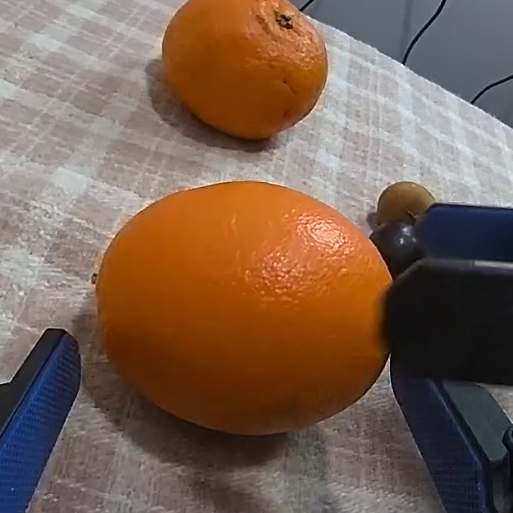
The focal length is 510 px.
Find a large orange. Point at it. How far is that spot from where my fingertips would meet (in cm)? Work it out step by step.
Where the fingertips would meet: pixel (234, 333), depth ~ 13.1 cm
Large orange: pixel (238, 299), depth ~ 9.7 cm
Ahead = object depth - fingertip depth = 9.7 - 13.1 = -3.4 cm
Right of the fingertips ~ 0.1 cm
Down from the fingertips ~ -1.6 cm
Total distance = sqrt(ahead**2 + right**2 + down**2) = sqrt((-3.4)**2 + 0.1**2 + (-1.6)**2) = 3.8 cm
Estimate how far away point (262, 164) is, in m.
0.21
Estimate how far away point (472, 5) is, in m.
0.48
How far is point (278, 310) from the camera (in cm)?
9.6
